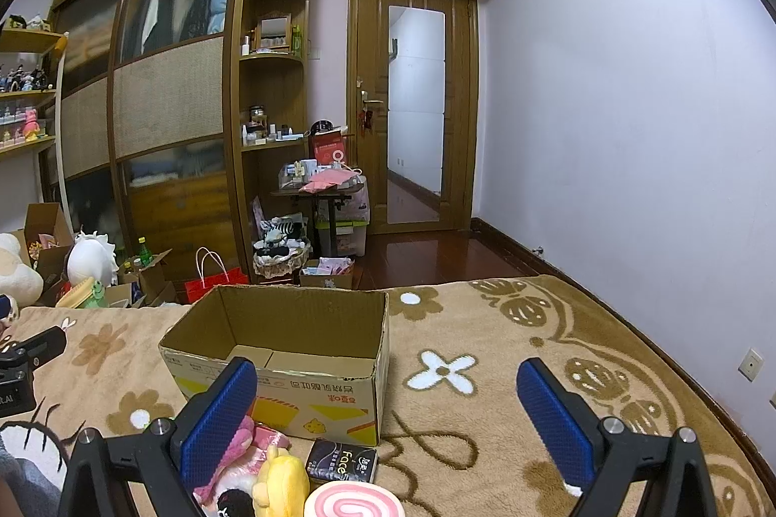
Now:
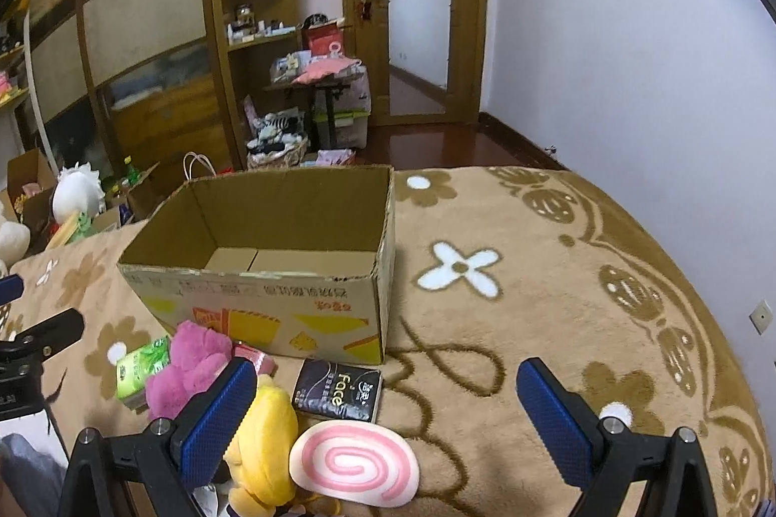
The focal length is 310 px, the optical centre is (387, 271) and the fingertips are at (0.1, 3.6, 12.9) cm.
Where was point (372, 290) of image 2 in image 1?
[371, 388]
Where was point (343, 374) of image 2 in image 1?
[346, 451]
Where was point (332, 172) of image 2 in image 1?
[340, 294]
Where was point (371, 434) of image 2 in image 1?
[369, 491]
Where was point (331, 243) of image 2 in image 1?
[336, 350]
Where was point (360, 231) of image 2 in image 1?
[361, 342]
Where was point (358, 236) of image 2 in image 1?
[359, 346]
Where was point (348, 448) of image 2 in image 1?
[351, 499]
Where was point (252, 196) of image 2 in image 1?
[272, 307]
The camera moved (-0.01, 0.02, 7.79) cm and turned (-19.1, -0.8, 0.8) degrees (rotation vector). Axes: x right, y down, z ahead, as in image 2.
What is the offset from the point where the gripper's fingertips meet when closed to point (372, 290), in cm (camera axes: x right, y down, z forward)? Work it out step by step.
Same point in image 1: (371, 388)
Lens distortion: too large to triangulate
Estimated depth ≈ 18.7 cm
Right of the camera = (x − centre x) × depth / focal length = (372 − 387) × 18.7 / 310 = -0.9 cm
Down from the camera = (y − centre y) × depth / focal length = (290 − 271) × 18.7 / 310 = 1.1 cm
From the fingertips = (right, down, depth) − fingertips = (-0.9, 1.1, 18.7) − (0.1, 3.6, 12.9) = (-1.0, -2.5, 5.8) cm
Between the fingers? no
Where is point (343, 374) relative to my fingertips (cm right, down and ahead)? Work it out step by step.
Same point in image 1: (346, 451)
Lens distortion: too large to triangulate
Estimated depth ≈ 23.0 cm
Right of the camera ≈ -3.4 cm
Down from the camera ≈ 8.0 cm
From the fingertips = (right, down, depth) − fingertips = (-3.4, 8.0, 23.0) − (0.1, 3.6, 12.9) = (-3.5, 4.4, 10.1) cm
Between the fingers? no
